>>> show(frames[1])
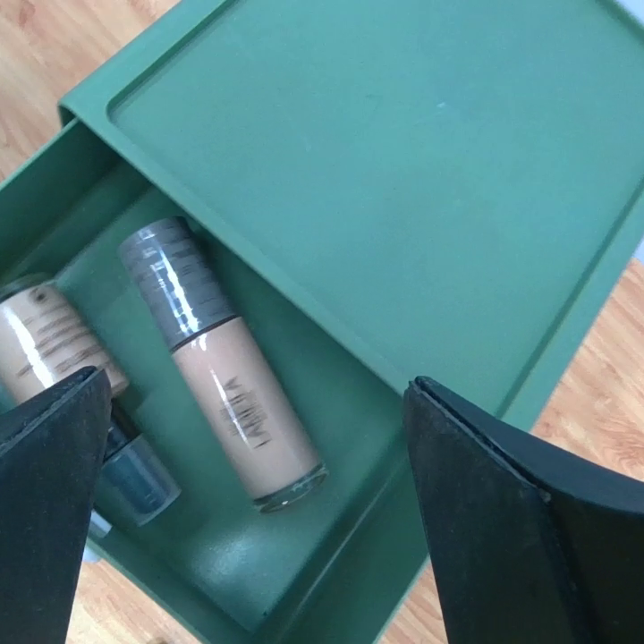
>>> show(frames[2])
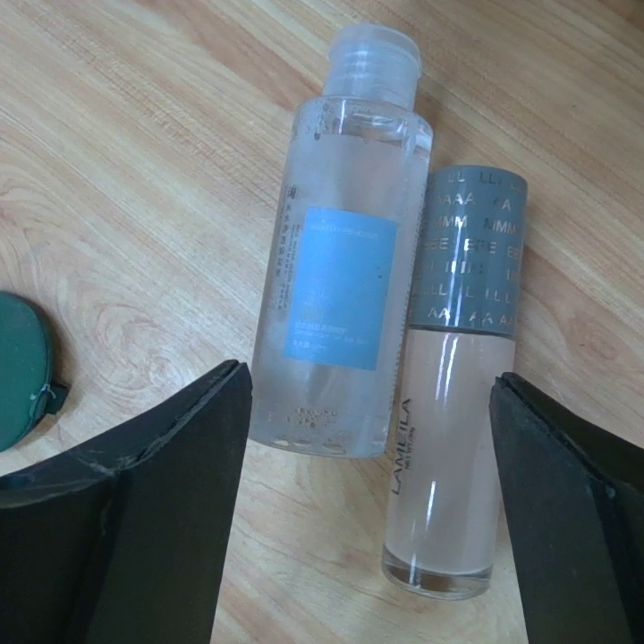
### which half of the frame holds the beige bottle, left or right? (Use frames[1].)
Left.

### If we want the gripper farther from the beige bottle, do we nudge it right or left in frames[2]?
Left.

